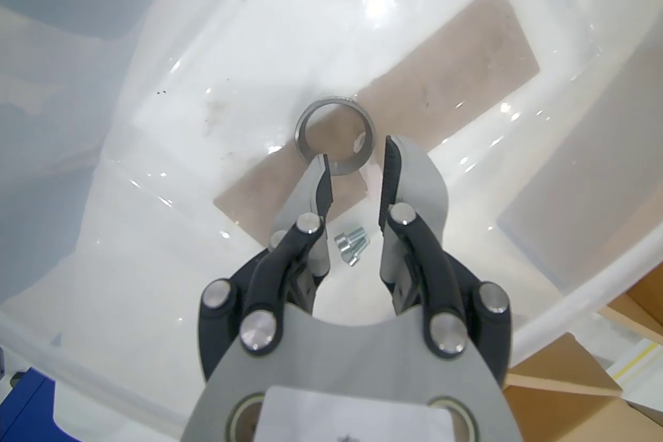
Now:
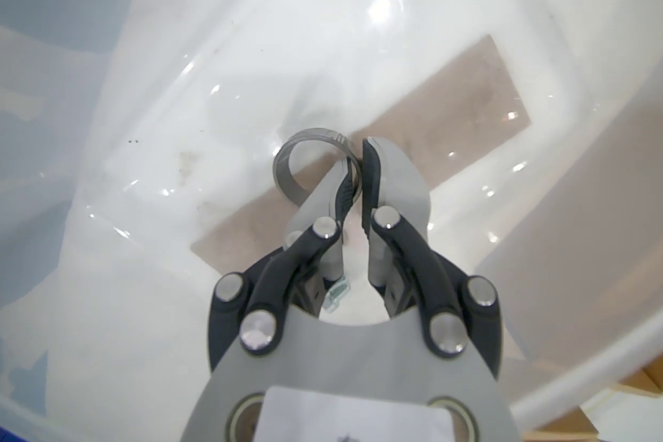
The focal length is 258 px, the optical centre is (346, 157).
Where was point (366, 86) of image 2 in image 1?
[384, 33]
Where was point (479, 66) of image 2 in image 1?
[490, 12]
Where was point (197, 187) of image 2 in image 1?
[223, 138]
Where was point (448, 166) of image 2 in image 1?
[462, 114]
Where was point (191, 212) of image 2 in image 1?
[216, 164]
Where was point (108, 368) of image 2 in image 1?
[125, 341]
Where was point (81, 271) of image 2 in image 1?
[103, 232]
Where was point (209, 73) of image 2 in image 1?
[237, 21]
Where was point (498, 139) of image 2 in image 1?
[510, 86]
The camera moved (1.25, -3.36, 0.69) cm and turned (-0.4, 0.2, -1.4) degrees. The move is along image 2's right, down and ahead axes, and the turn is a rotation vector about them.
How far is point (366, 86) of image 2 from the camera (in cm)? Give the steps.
Match in image 1: (384, 33)
Lens distortion: small
With the camera's turn undone = (384, 33) rotated by (0.4, -0.2, 1.4) degrees = (386, 32)
Disparity in y = 32 - 86 = -54 px
Pixels from centre = 32 - 157 = -125 px
Depth = (focal length * move down - pixels from centre * move ahead) / disparity = (258 * (-3.36) - (-125) * 0.69) / (-54) = (-866.88 - (-86.25)) / (-54) = -780.63 / (-54) = 14.5 cm
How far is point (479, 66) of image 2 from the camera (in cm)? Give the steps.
Match in image 1: (490, 12)
Lens distortion: small
With the camera's turn undone = (490, 12) rotated by (0.4, -0.2, 1.4) degrees = (493, 13)
Disparity in y = 13 - 66 = -53 px
Pixels from centre = 13 - 157 = -144 px
Depth = (focal length * move down - pixels from centre * move ahead) / disparity = (258 * (-3.36) - (-144) * 0.69) / (-53) = (-866.88 - (-99.36)) / (-53) = -767.52 / (-53) = 14.5 cm
